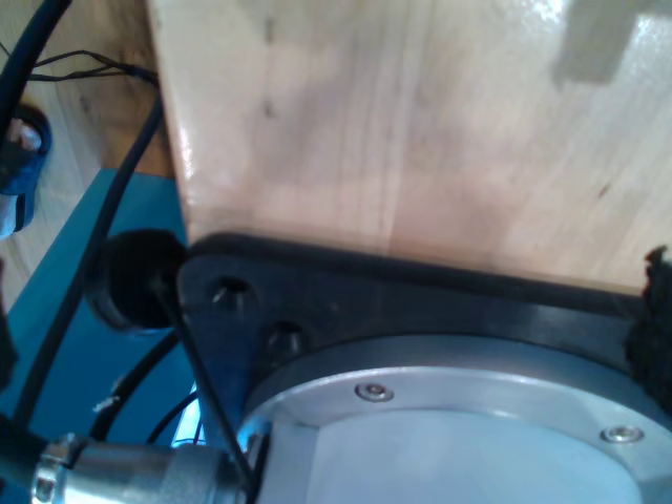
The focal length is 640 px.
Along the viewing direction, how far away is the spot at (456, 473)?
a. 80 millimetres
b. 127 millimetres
b. 127 millimetres
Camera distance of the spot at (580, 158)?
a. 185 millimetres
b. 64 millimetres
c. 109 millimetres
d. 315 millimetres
c. 109 millimetres
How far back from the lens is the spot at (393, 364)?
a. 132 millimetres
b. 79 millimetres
a. 132 millimetres
